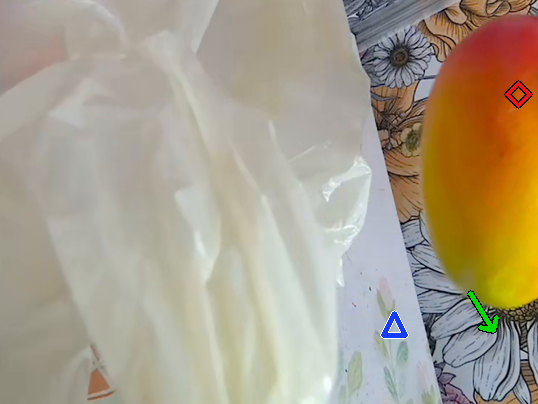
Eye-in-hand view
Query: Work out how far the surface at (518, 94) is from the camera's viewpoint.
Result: ~0.132 m.
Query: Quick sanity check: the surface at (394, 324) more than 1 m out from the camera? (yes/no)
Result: No.
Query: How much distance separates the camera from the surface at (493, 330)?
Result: ~0.823 m.
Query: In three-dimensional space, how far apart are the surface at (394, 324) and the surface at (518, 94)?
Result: ~0.637 m.
